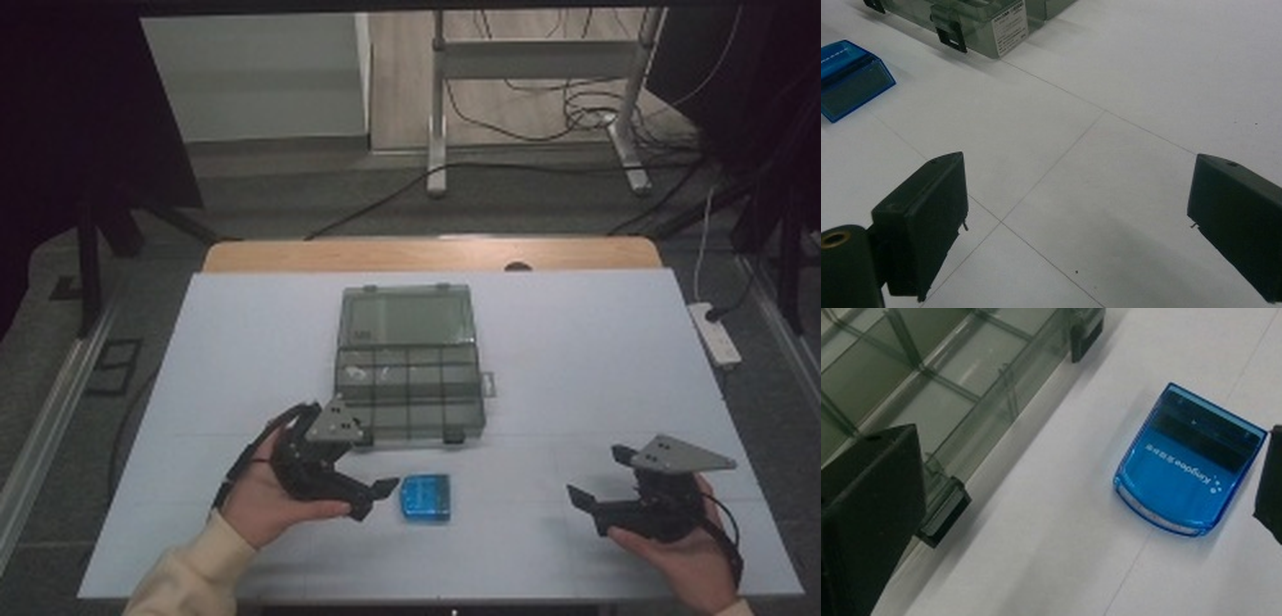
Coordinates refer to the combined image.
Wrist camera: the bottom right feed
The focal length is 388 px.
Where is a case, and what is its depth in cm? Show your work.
Location: (1188, 462)
Edges: (1151, 523), (1218, 407)
Span in the image = sqrt((1218 - 1151)^2 + (523 - 407)^2) = 134 px
Real span ≈ 6.2 cm
Depth = focal length * real span / span in the image = 388 * 6.2 / 134 = 18.0 cm
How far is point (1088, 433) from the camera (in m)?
0.195
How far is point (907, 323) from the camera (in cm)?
18.1
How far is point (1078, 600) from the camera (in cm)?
16.2
